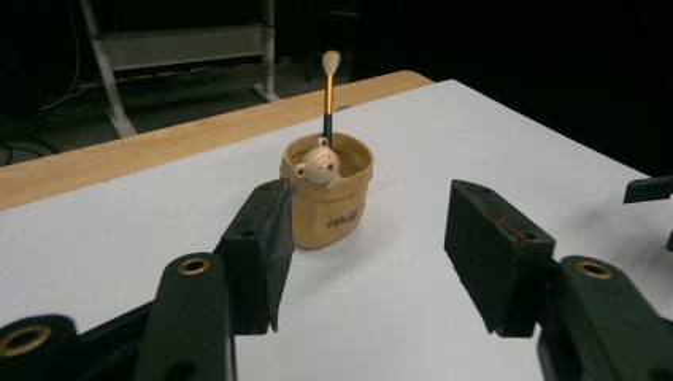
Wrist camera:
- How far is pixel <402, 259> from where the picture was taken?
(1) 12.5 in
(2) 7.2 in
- (1) 12.5 in
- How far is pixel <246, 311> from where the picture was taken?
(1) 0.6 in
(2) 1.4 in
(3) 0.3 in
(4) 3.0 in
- (4) 3.0 in
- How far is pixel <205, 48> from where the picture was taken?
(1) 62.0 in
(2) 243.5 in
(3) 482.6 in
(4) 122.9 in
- (1) 62.0 in
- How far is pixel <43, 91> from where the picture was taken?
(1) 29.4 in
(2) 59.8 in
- (2) 59.8 in
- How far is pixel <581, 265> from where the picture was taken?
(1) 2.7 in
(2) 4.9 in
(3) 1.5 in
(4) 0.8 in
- (1) 2.7 in
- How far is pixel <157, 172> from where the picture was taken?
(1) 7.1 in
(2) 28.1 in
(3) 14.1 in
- (3) 14.1 in
